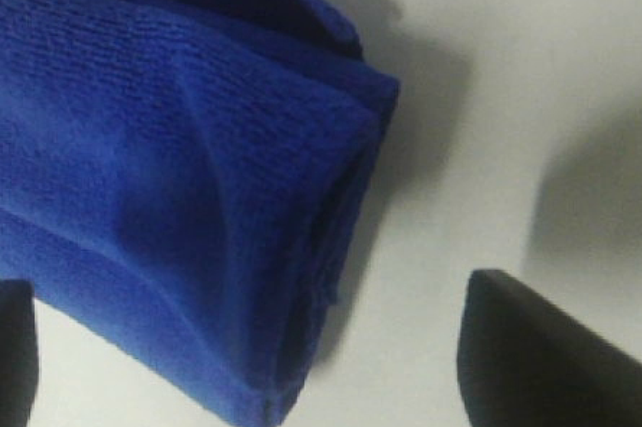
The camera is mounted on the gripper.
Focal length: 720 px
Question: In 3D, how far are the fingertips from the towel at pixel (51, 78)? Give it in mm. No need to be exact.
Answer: roughly 54 millimeters

